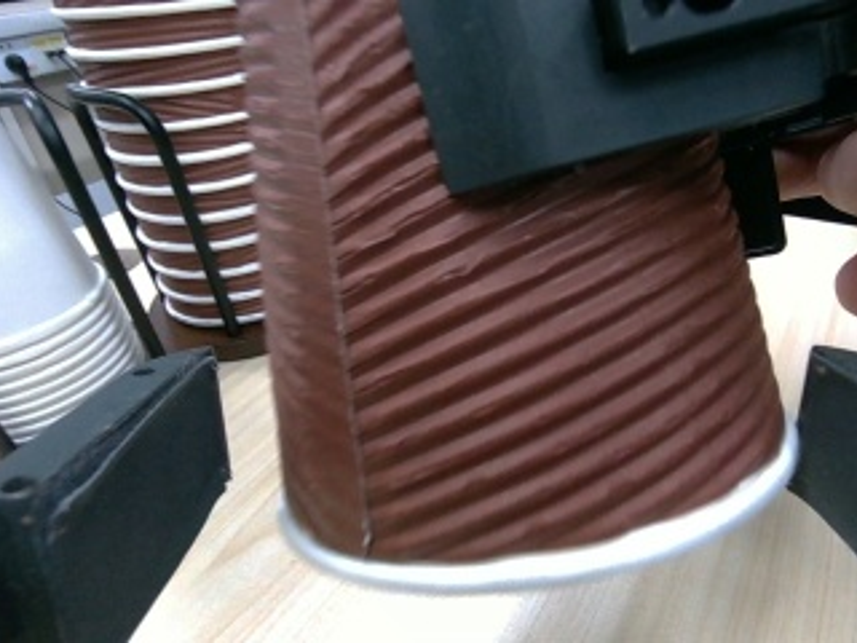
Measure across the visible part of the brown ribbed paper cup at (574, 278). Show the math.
Actual size ≈ 6.0 cm
Endpoints: (266, 303), (747, 265)
Size in the image = √((747 − 266)² + (303 − 265)²) = 482 px
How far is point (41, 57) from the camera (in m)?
1.284
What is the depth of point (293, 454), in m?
0.075
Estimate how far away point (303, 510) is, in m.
0.075
